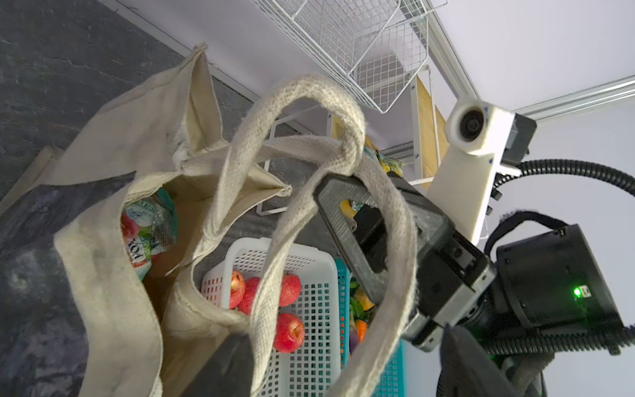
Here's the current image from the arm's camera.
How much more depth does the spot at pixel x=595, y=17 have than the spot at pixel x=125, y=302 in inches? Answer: approx. 12 inches
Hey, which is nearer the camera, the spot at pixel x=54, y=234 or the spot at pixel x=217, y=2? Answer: the spot at pixel x=54, y=234
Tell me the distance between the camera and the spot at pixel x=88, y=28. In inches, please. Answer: approx. 19 inches
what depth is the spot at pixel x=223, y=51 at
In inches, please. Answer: approx. 25 inches
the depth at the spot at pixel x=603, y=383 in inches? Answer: approx. 25 inches
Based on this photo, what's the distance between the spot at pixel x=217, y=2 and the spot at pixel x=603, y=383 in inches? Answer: approx. 37 inches
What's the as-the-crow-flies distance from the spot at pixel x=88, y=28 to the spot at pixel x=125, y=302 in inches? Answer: approx. 17 inches
